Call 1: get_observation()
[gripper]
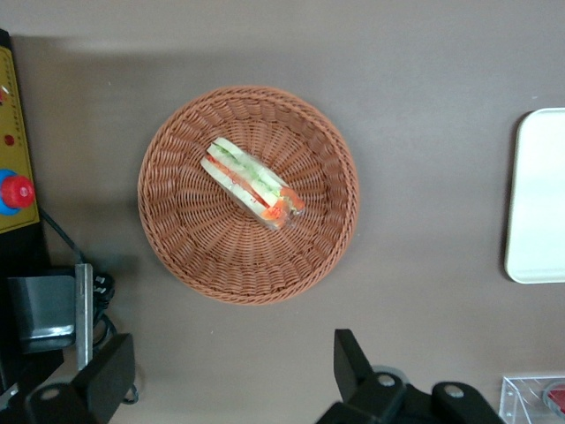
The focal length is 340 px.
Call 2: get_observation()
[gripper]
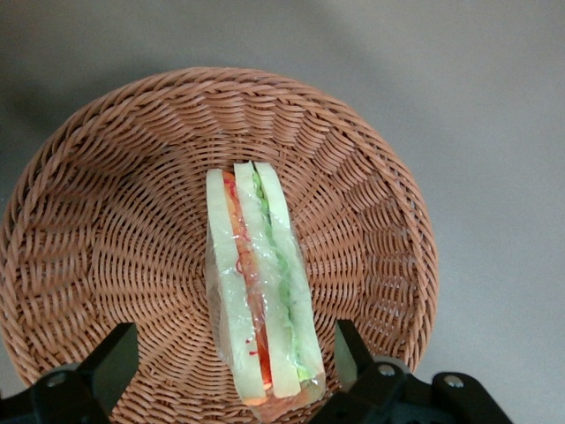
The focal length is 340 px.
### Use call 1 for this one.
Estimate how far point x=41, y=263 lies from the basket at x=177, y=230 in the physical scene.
208 mm

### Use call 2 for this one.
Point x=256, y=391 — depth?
160 mm

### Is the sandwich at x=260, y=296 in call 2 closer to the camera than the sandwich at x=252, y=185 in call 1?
yes

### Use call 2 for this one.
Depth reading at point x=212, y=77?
210 mm

